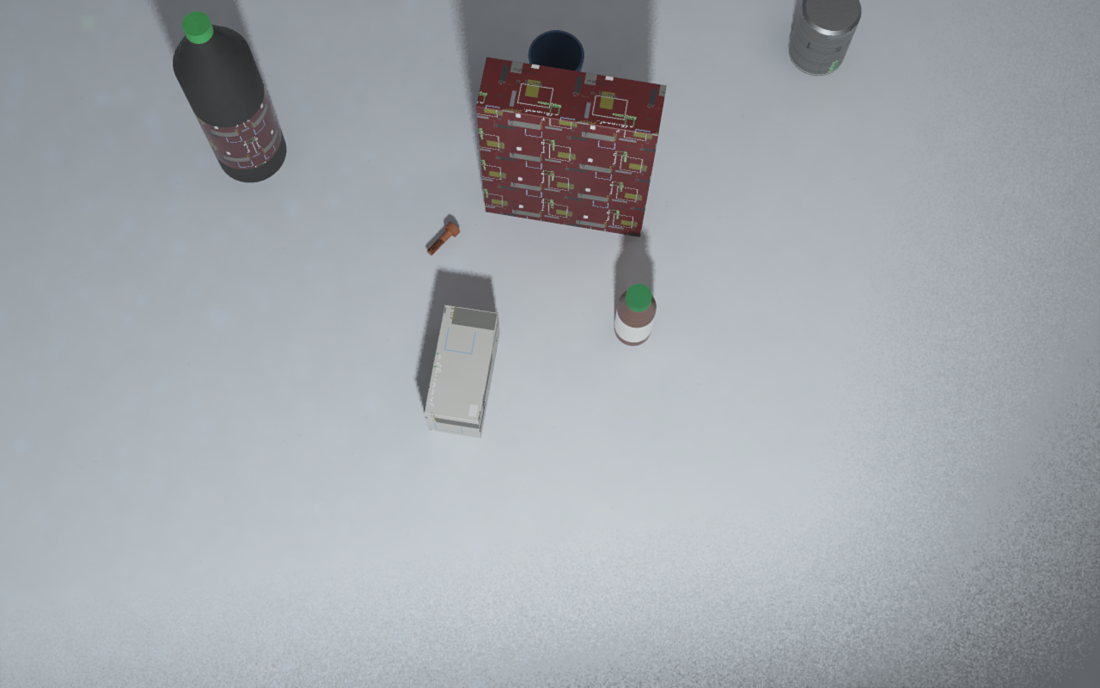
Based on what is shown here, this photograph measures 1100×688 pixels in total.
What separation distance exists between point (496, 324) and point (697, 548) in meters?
0.35

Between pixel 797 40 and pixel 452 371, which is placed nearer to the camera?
pixel 452 371

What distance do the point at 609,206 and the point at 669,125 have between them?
187 millimetres

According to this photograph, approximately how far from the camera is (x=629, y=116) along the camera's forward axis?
1512 millimetres

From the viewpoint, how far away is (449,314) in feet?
5.45

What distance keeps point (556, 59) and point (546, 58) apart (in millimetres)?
13

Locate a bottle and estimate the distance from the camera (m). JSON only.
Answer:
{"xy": [229, 99], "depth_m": 1.591}

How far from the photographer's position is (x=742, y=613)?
1.63m

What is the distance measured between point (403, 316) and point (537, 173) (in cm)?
25.1

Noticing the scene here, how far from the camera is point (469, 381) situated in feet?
5.37

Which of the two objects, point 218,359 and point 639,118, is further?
point 218,359

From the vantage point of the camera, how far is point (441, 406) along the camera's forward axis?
1.63 meters

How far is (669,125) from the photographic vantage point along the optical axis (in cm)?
182.4

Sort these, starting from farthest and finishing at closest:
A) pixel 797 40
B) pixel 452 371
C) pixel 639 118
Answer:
pixel 797 40 > pixel 452 371 > pixel 639 118

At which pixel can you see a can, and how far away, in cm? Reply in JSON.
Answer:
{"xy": [823, 34], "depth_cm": 174.8}

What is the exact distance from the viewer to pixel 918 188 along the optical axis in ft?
5.91

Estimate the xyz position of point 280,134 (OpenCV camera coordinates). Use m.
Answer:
(-0.335, -0.260, 1.767)

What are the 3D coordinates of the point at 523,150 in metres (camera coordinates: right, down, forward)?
(-0.030, -0.217, 1.598)

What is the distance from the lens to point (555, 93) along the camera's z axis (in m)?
1.52
